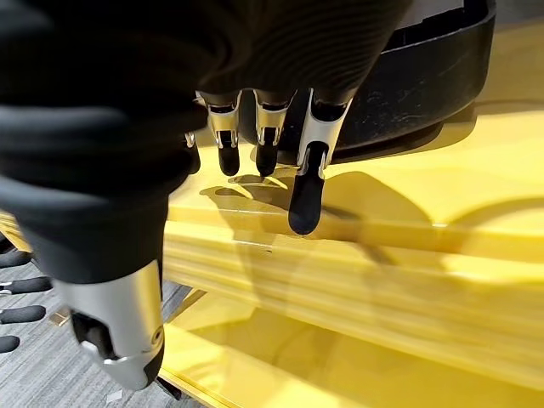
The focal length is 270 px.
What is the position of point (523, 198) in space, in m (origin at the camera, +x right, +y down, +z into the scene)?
(0.120, -0.008, 0.121)

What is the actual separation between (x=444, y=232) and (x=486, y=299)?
3.8 cm

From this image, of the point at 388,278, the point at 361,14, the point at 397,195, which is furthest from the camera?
the point at 397,195

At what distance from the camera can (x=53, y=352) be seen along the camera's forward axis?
893 mm

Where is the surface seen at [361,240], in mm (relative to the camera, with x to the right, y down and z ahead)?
(51, 12, 133)

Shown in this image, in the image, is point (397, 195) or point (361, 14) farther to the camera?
point (397, 195)

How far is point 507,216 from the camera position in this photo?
116 millimetres

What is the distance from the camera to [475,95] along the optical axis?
0.580 ft

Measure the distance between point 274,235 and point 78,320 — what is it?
0.280 feet

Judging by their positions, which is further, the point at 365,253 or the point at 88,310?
the point at 365,253

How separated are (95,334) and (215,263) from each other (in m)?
0.087

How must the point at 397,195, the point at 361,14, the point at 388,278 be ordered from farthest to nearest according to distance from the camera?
the point at 397,195 → the point at 388,278 → the point at 361,14

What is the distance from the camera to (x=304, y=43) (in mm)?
62

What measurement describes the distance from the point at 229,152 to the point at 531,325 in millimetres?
149

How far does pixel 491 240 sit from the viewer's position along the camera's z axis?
0.364ft

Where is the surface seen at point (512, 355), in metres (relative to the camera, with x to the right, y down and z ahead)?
(0.085, 0.047, 0.089)

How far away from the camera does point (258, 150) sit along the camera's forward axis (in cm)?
16.9

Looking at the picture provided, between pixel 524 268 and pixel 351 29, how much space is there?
86 mm

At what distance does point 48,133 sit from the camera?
0.041 meters

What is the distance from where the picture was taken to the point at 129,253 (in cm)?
6.0

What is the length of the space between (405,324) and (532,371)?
4.0cm

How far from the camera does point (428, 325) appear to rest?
9.9 cm

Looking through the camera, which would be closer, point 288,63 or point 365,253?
point 288,63
